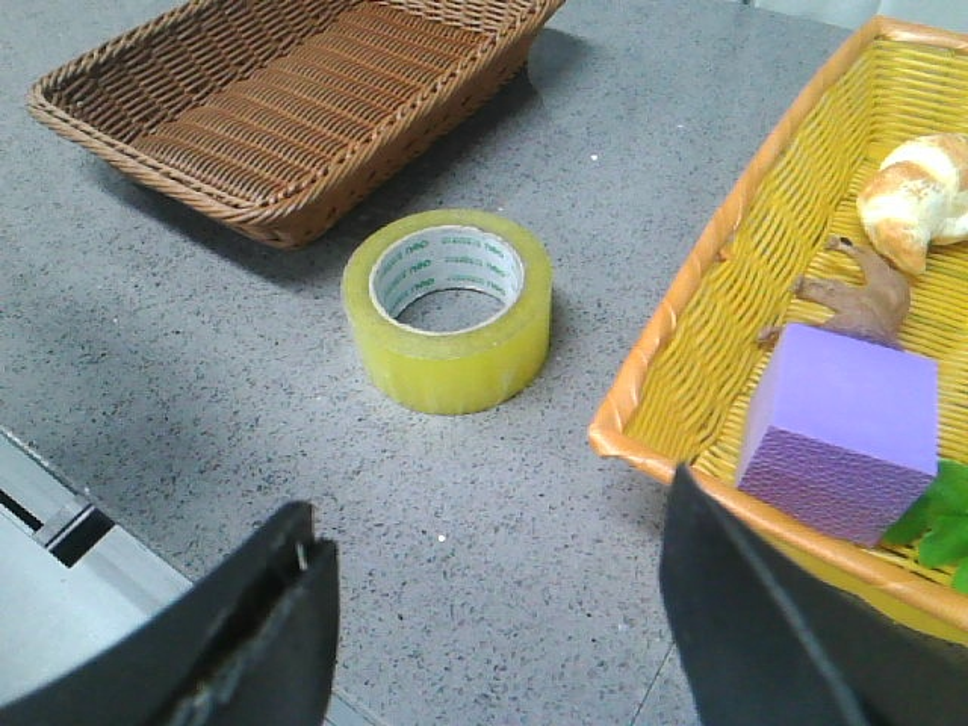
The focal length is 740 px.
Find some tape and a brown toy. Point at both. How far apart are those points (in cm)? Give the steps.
Tape: pixel (462, 371), depth ~ 36.7 cm
Brown toy: pixel (868, 310), depth ~ 36.8 cm
Gap across the image ~ 20.2 cm
Depth gap = 36.8 - 36.7 = 0.1 cm
Distance = sqrt(gap across the image**2 + depth gap**2) = sqrt(20.2**2 + 0.1**2) = 20.2 cm
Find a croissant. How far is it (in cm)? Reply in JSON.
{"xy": [912, 204], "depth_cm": 40.9}
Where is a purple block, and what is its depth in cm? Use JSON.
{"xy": [841, 422], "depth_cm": 28.8}
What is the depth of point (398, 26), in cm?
64.0
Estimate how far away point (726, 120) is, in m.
0.550
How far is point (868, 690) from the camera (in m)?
0.063
